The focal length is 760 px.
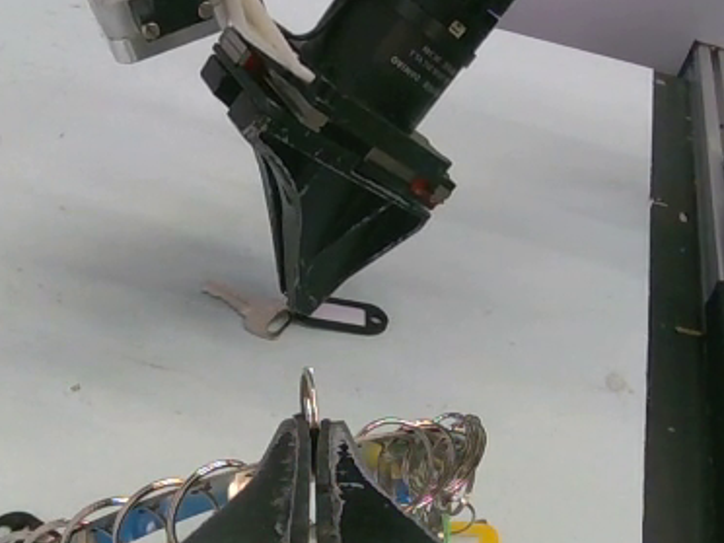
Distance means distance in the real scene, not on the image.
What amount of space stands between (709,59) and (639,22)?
76 mm

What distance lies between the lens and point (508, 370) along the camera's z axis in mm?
379

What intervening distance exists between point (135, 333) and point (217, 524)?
0.283 meters

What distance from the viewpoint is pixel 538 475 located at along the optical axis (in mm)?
329

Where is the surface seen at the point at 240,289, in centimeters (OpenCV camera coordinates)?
(-6.4, 1.0, 39.3)

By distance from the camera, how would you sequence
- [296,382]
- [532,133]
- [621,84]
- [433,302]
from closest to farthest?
[296,382], [433,302], [532,133], [621,84]

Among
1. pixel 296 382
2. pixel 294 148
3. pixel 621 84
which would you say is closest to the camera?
pixel 294 148

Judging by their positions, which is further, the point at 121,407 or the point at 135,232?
the point at 135,232

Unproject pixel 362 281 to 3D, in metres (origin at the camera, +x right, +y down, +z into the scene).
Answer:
(0.000, 0.006, 0.415)

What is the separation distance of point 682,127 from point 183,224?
1.419ft

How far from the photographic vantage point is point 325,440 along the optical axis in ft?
0.402

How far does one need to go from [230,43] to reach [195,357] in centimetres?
14.6

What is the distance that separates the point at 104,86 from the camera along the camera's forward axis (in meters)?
0.535

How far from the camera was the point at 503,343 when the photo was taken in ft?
1.291

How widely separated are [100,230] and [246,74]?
174mm

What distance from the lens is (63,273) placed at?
38.0 centimetres

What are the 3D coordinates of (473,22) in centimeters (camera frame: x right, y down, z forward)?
(4.2, -9.4, 30.0)

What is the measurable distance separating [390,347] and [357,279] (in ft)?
0.172

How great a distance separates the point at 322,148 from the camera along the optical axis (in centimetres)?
29.1

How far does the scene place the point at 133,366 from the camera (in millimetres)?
339

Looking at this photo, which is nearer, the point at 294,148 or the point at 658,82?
the point at 294,148

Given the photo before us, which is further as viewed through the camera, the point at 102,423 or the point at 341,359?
the point at 341,359

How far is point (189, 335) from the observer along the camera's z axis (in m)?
0.361
